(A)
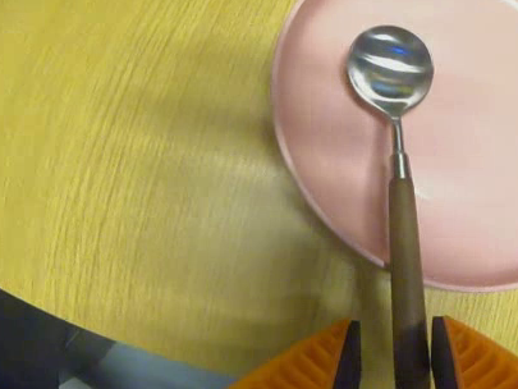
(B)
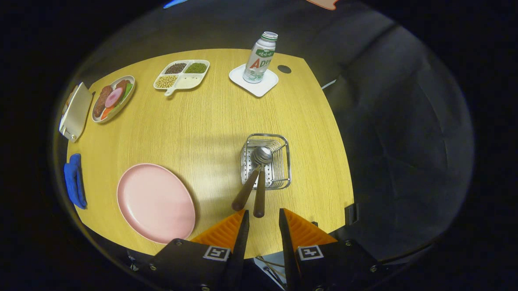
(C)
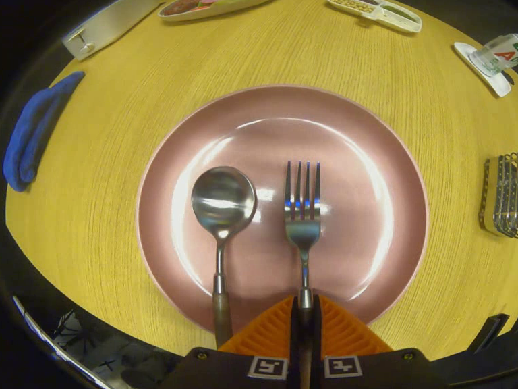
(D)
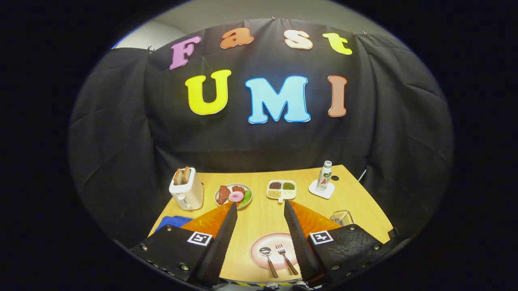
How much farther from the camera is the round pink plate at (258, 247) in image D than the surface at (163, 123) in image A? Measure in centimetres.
13.5 centimetres

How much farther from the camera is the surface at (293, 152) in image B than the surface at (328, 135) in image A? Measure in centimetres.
17.7 centimetres

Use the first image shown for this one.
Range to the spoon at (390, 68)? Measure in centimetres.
17.6 centimetres

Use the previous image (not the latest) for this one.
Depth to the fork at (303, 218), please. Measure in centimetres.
13.9 centimetres

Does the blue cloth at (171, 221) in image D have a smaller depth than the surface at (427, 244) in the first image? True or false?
false

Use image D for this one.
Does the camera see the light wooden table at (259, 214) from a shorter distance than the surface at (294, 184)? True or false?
true

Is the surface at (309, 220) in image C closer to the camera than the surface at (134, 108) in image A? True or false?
true

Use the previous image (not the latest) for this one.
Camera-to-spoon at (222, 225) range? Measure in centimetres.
14.2 centimetres

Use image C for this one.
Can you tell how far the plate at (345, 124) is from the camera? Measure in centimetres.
14.9 centimetres

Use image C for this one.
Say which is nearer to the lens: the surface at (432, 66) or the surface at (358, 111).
the surface at (358, 111)

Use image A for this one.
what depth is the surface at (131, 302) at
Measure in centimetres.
18.7 centimetres

